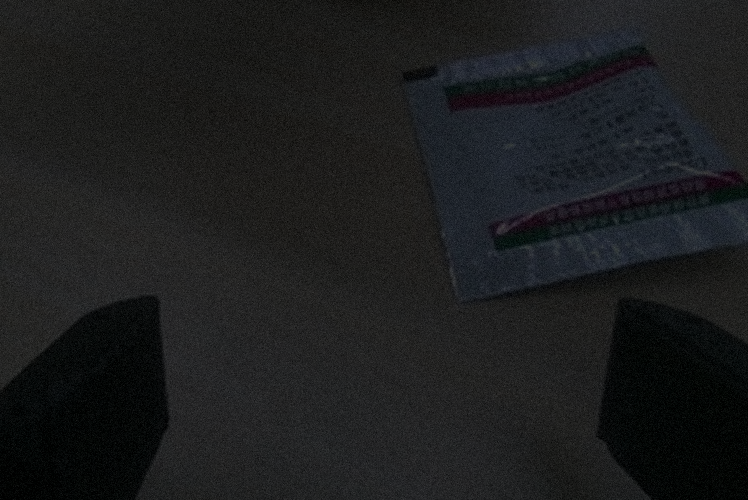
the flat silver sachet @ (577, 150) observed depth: 5.9 inches
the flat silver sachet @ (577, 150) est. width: 2.6 inches
